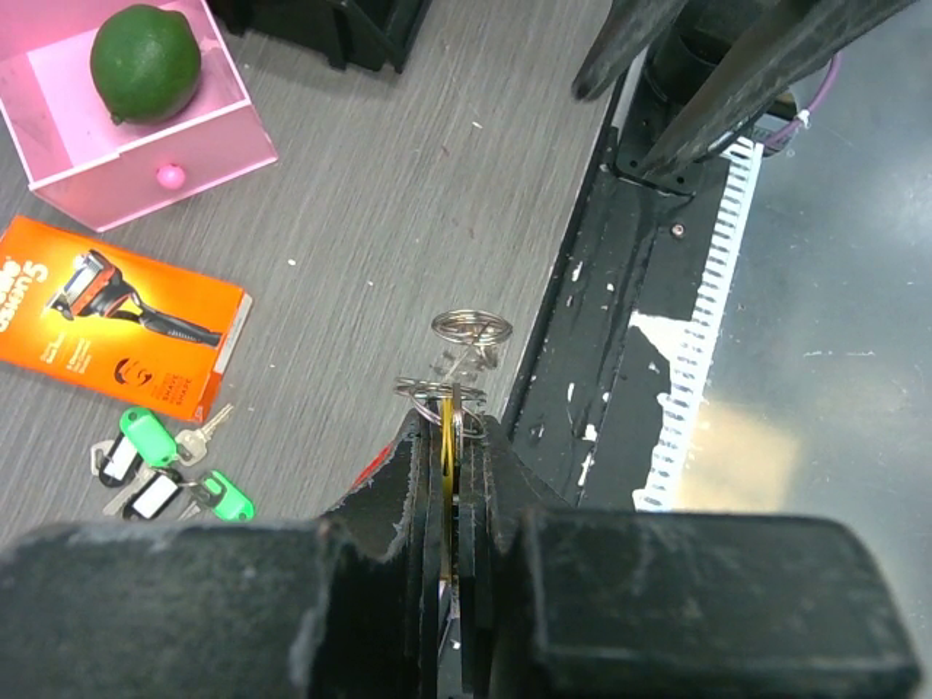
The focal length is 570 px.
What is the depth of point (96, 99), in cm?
44.0
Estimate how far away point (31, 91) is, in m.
0.419
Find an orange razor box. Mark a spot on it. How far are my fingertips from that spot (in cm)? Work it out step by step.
Where the fingertips would meet: pixel (454, 422), depth ≈ 14.9 cm
Orange razor box: pixel (121, 324), depth ≈ 39.4 cm
Ahead = object depth - fingertip depth = 39.4 - 14.9 = 24.5 cm
Right of the fingertips ≈ -23.7 cm
Down from the fingertips ≈ -3.8 cm
Total distance = √(ahead² + right² + down²) = √(24.5² + (-23.7)² + (-3.8)²) = 34.3 cm
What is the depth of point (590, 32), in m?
0.486
